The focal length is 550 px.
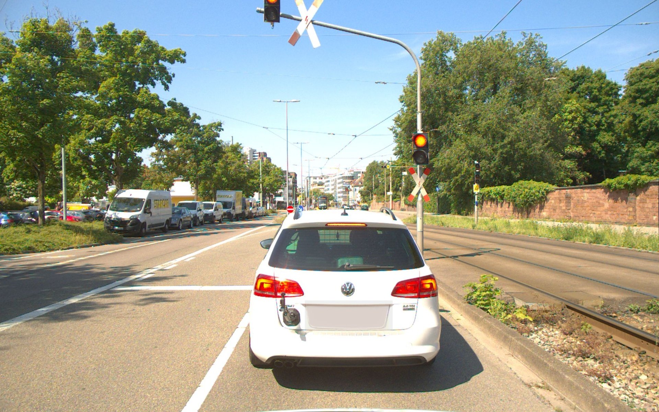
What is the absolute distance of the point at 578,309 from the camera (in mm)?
7598

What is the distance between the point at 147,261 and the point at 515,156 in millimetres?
42034

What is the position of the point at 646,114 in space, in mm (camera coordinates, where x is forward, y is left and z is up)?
(77715, -43703, 11716)

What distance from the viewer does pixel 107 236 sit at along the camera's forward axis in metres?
26.2

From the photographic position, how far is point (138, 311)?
7931mm

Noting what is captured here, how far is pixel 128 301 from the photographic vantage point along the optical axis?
886 cm

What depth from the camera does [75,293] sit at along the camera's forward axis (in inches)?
376

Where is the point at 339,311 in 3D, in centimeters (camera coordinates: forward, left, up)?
(444, -4, -84)

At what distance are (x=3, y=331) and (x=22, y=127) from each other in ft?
68.1

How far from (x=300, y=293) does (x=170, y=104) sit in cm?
3347

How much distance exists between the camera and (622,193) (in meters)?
27.2

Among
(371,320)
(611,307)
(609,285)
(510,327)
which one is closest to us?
(371,320)

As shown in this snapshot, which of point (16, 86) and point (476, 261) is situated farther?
point (16, 86)

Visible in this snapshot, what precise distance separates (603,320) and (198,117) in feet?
172

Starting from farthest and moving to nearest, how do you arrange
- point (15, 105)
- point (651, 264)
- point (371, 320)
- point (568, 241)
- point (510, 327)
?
1. point (15, 105)
2. point (568, 241)
3. point (651, 264)
4. point (510, 327)
5. point (371, 320)

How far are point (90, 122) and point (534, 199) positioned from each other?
28.6 m

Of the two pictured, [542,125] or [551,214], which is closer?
[551,214]

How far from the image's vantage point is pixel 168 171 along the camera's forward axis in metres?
45.9

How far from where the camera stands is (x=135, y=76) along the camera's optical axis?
33852 millimetres

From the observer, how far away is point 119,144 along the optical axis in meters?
32.4

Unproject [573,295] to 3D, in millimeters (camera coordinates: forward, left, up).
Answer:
(8193, -3532, -1303)

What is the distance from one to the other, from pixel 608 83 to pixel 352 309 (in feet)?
279

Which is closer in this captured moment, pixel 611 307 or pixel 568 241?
pixel 611 307
